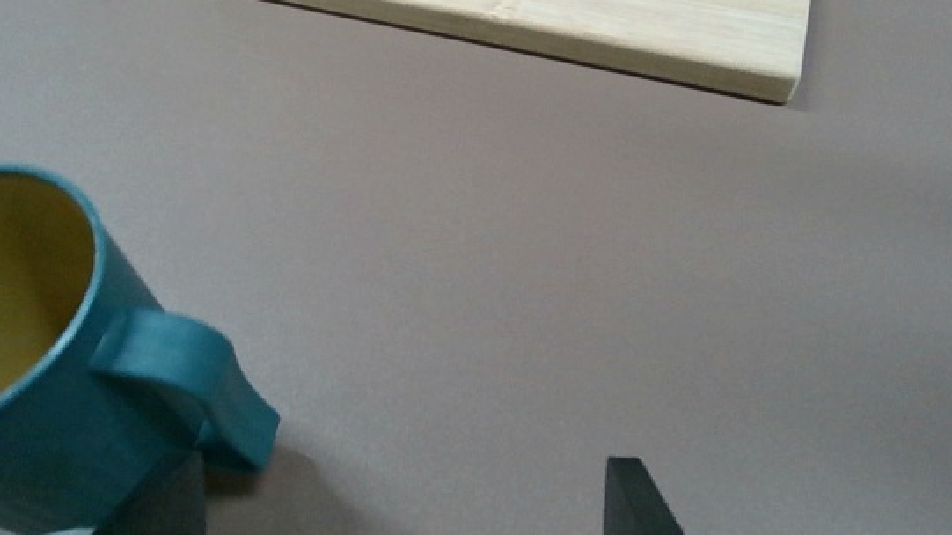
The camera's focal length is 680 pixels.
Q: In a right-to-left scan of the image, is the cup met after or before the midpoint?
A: after
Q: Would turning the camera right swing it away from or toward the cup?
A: away from
